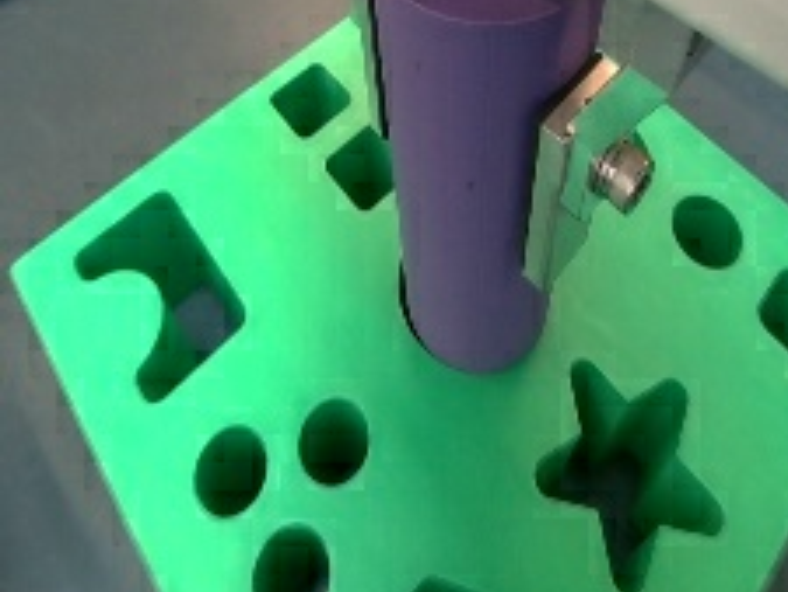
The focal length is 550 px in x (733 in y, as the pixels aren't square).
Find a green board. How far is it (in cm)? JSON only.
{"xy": [302, 488], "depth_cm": 16.5}
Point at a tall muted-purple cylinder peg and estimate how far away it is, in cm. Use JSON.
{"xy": [481, 15], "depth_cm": 9.9}
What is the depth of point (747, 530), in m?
0.161
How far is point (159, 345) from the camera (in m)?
0.187
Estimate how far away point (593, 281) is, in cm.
19.7
